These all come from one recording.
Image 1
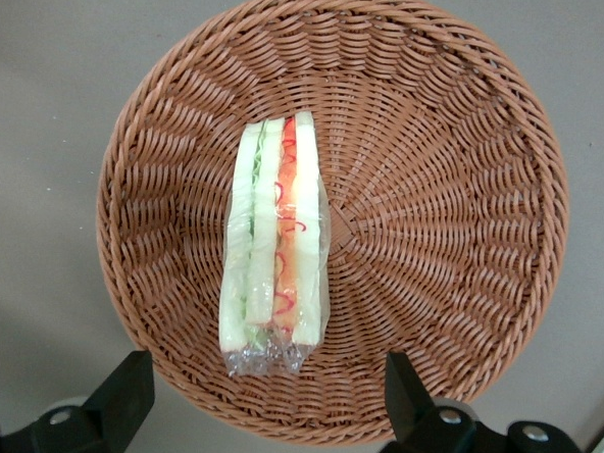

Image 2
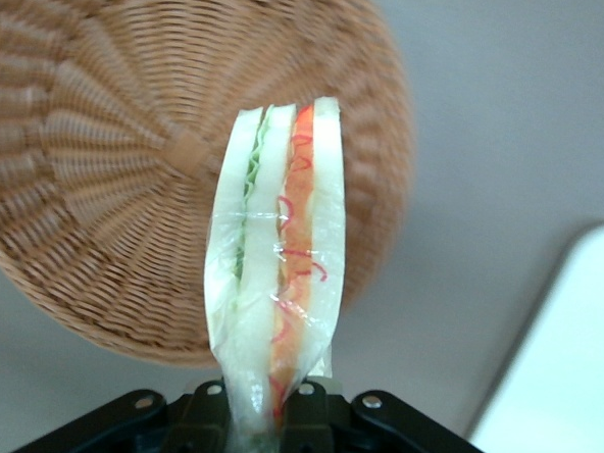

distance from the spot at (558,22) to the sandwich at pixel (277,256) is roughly 26.5 centimetres
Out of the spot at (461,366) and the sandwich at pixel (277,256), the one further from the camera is the spot at (461,366).
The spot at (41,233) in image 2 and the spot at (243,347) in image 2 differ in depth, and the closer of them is the spot at (243,347) in image 2.
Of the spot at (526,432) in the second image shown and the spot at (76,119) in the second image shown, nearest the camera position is the spot at (76,119) in the second image shown.
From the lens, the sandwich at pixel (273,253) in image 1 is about 19.8 centimetres away.
